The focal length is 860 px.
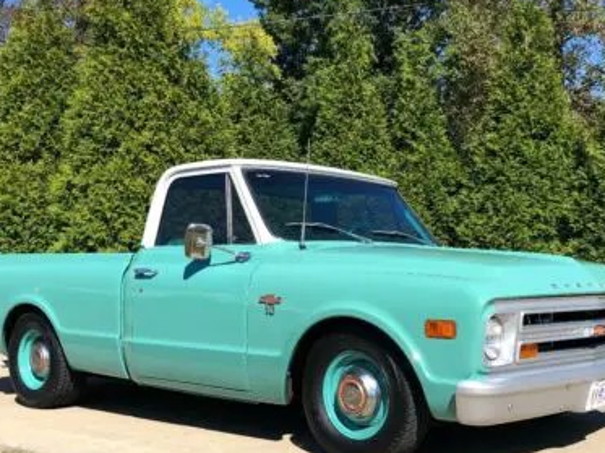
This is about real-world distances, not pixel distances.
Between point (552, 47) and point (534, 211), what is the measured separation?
9.52 ft

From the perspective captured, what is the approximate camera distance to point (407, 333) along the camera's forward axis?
4.59m

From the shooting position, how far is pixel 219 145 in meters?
13.8

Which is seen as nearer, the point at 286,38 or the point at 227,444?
the point at 227,444

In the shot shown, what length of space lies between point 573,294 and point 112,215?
9.60 metres

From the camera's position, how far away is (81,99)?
1367 cm

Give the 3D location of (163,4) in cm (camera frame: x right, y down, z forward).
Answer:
(-219, -350, 1383)

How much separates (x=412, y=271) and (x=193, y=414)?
2.86 meters

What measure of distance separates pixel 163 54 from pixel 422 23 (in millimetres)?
17519

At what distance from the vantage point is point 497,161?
14.0 metres

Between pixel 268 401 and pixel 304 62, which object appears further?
pixel 304 62

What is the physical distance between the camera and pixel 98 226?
13.4m

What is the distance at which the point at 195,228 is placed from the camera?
18.0 feet

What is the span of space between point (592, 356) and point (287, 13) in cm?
2725

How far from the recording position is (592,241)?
13527mm

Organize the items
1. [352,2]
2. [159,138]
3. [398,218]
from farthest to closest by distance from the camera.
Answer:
[352,2]
[159,138]
[398,218]

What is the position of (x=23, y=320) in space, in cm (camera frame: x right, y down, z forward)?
(-234, 79, 731)

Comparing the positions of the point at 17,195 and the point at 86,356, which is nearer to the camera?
the point at 86,356

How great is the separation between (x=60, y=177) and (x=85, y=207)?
779mm

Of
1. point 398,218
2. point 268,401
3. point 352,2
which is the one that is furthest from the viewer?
point 352,2

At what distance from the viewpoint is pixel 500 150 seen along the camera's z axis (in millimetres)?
13999

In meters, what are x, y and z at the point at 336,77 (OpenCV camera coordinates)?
(0.62, -2.67, 15.44)

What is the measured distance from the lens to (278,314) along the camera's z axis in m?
5.21
